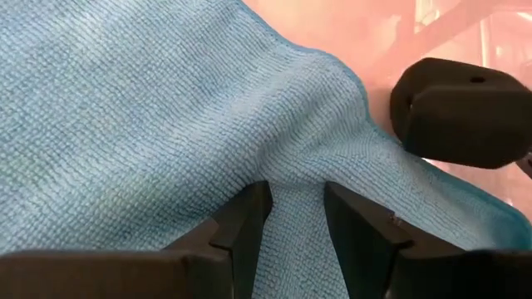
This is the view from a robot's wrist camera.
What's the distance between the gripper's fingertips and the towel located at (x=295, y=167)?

approximately 0.5in

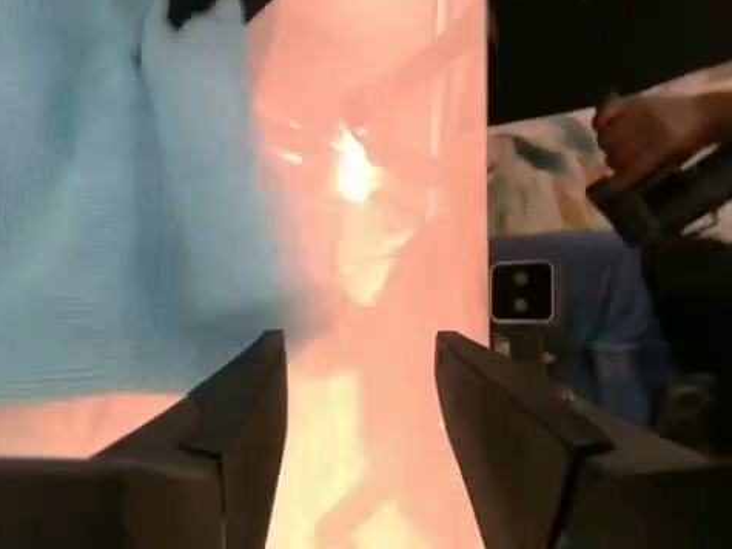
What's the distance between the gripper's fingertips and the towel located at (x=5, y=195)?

approximately 4.4in

